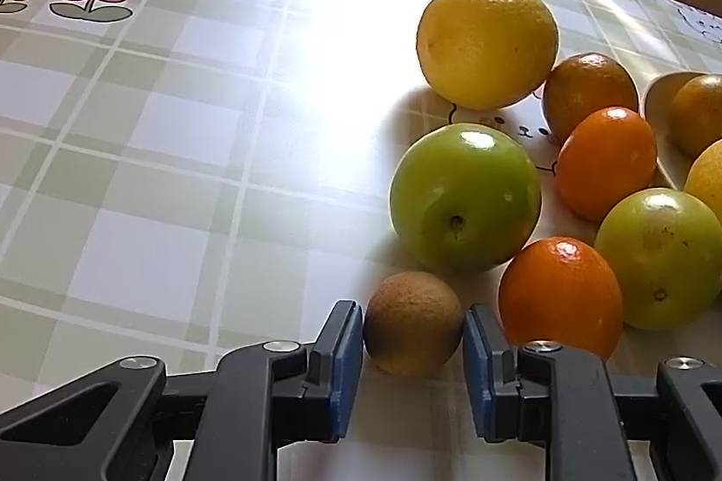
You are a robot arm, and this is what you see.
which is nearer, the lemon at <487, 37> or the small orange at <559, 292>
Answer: The small orange, by the look of it.
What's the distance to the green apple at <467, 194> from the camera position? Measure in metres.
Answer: 0.173 m or so.
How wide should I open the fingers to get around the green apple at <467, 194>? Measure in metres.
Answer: 0.043 m wide.
